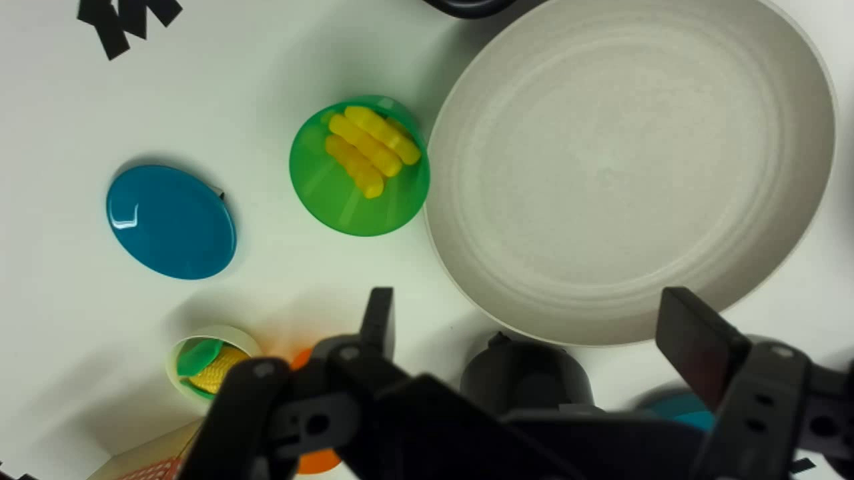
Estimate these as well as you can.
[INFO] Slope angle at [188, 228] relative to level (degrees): 2
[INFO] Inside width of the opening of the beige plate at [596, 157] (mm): 234
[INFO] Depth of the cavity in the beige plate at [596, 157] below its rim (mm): 29
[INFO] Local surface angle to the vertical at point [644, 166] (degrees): 90
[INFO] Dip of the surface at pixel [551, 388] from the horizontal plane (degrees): 87
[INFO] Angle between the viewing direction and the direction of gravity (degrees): 29
